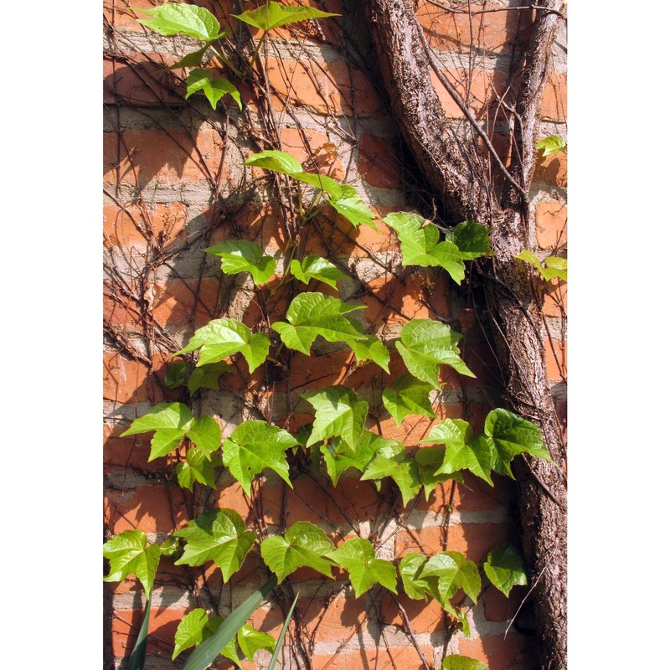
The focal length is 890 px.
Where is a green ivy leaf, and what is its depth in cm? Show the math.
Position in the image: (316, 322)
Endpoints: (272, 327), (364, 307)
Apparent span = sqrt((364 - 272)^2 + (327 - 307)^2) = 94 px
True span ≈ 9.8 cm
Depth = focal length * true span / apparent span = 890 * 9.8 / 94 = 92.8 cm
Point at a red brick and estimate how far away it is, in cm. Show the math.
Position in the image: (162, 157)
Endpoints: (103, 158), (222, 154)
Apparent span = sqrt((222 - 103)^2 + (158 - 154)^2) = 119 px
True span ≈ 13.1 cm
Depth = focal length * true span / apparent span = 890 * 13.1 / 119 = 98.0 cm
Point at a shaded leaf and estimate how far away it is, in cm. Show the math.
Position in the image: (228, 342)
Endpoints: (188, 341), (269, 346)
Apparent span = sqrt((269 - 188)^2 + (346 - 341)^2) = 81 px
True span ≈ 8.3 cm
Depth = focal length * true span / apparent span = 890 * 8.3 / 81 = 91.2 cm
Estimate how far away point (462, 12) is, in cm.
102.0
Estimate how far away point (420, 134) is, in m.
0.98
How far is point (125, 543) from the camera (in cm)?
94.0
